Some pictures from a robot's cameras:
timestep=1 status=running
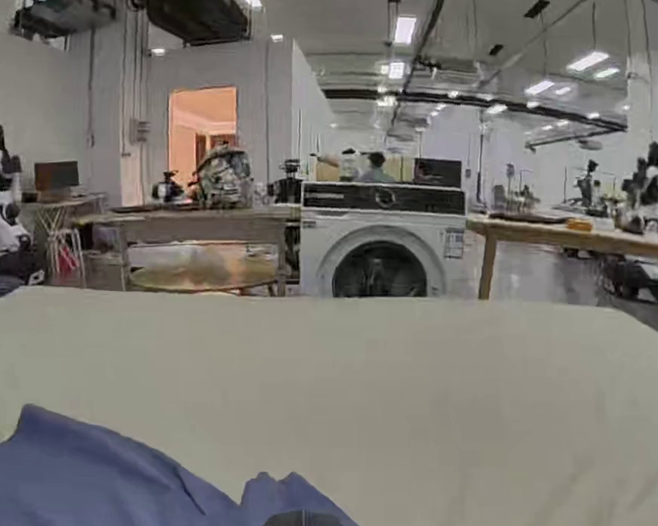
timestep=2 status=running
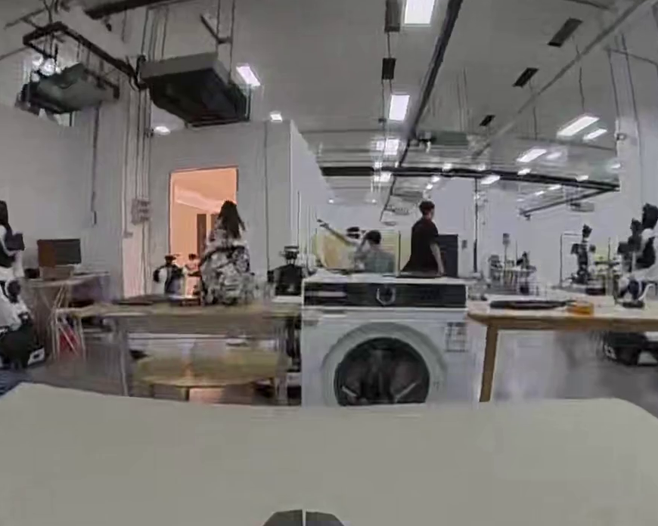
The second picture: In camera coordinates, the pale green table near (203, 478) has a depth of 0.6 m.
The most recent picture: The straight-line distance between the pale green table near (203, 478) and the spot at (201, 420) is 0.3 m.
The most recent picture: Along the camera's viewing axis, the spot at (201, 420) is 0.9 m out.
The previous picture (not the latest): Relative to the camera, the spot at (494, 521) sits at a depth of 0.3 m.
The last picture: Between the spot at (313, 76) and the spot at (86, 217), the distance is 5.7 m.
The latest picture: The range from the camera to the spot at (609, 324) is 1.4 m.
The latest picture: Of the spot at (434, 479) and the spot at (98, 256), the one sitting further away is the spot at (98, 256).
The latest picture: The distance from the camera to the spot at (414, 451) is 0.7 m.
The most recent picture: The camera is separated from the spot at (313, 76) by 9.0 m.
